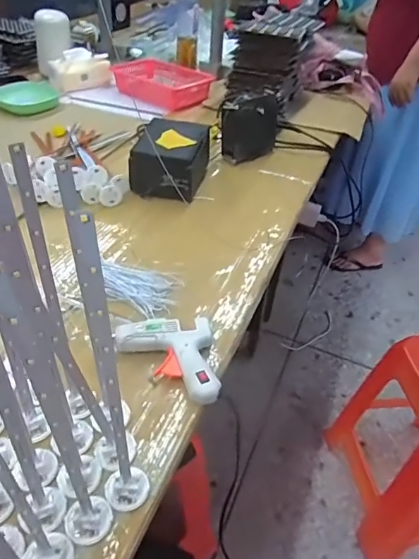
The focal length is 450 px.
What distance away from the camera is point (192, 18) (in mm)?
1366

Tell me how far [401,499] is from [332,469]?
0.888ft

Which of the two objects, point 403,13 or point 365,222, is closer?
point 403,13

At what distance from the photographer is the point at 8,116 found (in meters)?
1.031

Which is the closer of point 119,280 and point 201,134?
point 119,280

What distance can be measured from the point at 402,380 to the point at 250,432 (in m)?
0.534

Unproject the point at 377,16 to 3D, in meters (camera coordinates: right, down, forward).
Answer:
(0.600, -0.937, 1.591)

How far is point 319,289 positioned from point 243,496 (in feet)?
3.016

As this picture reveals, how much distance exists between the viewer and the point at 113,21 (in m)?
1.788

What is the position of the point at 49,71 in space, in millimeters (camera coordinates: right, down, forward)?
(-445, -579, 1242)

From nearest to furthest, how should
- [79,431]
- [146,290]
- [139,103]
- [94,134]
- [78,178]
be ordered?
[79,431]
[146,290]
[78,178]
[94,134]
[139,103]

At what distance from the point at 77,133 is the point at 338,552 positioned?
117.9 centimetres

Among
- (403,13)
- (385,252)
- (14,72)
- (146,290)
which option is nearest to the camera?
(146,290)

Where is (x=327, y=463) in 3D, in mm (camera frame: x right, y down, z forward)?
(334, 519, 1260)

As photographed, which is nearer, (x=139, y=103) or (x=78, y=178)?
(x=78, y=178)

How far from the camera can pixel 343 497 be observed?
118.9 centimetres

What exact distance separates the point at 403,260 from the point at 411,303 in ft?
0.910

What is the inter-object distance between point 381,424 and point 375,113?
974mm

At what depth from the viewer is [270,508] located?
1.202 meters

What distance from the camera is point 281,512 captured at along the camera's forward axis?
3.898 feet

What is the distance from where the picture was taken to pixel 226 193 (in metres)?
0.831

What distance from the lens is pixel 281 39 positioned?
1.045 meters

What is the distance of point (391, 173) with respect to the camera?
1699 millimetres
